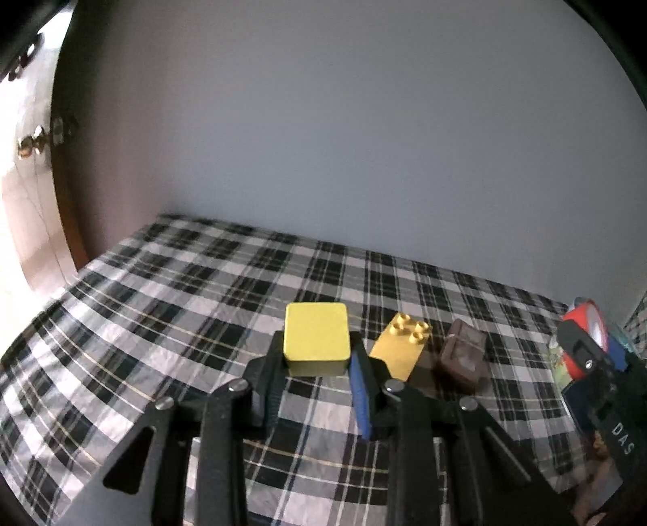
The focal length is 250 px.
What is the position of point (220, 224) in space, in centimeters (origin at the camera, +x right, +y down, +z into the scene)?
(-15.1, -8.0, 36.7)

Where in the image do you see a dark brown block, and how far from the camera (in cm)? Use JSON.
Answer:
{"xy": [464, 357], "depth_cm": 18.1}

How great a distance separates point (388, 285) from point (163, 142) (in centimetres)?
42.4

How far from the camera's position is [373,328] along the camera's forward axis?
0.745 ft

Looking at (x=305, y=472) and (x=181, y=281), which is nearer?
(x=305, y=472)

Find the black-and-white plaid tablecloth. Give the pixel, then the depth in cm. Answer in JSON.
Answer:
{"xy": [169, 299], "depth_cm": 21.8}

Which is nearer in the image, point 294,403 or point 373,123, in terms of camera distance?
point 294,403

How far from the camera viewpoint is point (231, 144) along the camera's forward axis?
1.024 feet

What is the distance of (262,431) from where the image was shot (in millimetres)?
64

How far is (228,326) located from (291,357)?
12.5 cm

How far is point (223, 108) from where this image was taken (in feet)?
0.93

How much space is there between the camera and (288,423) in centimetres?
14.1

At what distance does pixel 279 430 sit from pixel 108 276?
0.886 feet

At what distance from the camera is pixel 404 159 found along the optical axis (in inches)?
11.12

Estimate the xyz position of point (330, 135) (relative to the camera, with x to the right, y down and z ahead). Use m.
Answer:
(0.019, -0.182, 0.285)

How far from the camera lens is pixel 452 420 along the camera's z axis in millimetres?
60

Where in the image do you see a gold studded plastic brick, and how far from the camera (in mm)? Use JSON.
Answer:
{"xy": [401, 350], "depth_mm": 157}

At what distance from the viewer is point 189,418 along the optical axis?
0.06m

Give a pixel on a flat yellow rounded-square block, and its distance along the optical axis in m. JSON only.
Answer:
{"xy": [316, 336], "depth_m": 0.106}

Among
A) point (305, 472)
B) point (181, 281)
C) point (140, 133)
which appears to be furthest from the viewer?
point (140, 133)

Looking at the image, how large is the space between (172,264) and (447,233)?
37.3 centimetres
